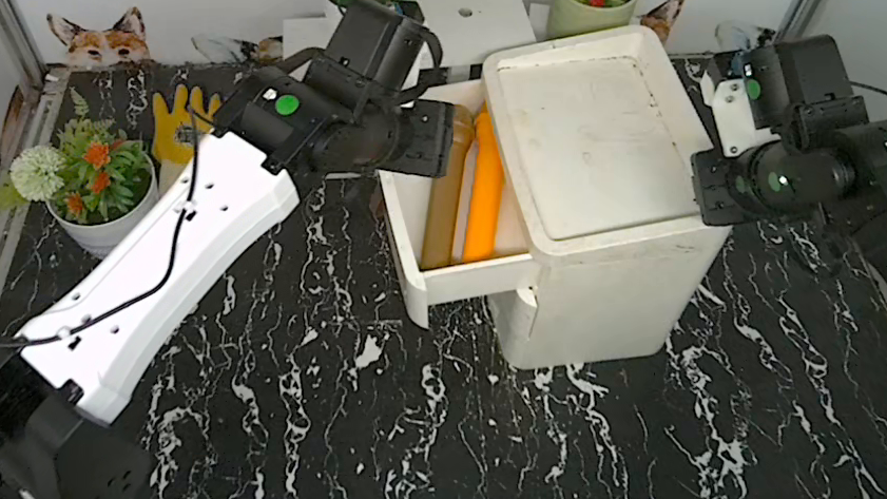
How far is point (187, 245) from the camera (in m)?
0.475
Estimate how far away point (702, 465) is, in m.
0.853
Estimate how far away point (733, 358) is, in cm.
92.6
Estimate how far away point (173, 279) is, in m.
0.462
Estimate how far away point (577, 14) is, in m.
0.963
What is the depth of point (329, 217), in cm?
106.2
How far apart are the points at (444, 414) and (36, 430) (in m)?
0.558
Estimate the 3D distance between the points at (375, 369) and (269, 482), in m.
0.170
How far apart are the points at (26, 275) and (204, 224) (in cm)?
64.5
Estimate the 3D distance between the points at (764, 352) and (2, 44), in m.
1.116
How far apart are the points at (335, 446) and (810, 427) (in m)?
0.529
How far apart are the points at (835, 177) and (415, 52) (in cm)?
29.0
